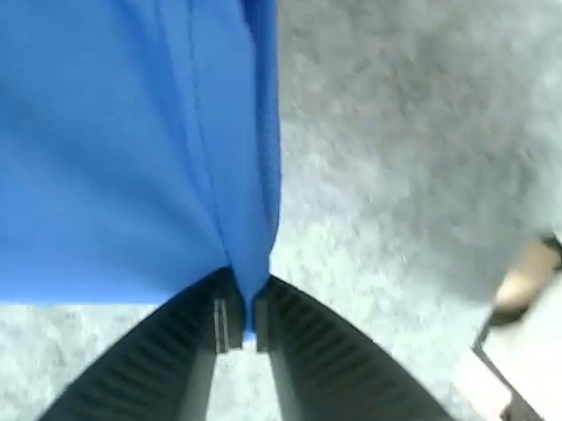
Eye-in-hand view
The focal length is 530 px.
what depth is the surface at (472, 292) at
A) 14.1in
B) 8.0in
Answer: B
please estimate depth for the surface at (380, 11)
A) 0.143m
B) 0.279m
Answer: A
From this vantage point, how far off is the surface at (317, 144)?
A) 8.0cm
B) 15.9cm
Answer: B
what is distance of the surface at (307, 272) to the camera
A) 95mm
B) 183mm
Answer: B
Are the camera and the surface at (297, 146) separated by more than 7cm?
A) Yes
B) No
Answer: A
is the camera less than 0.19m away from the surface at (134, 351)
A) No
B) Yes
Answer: B
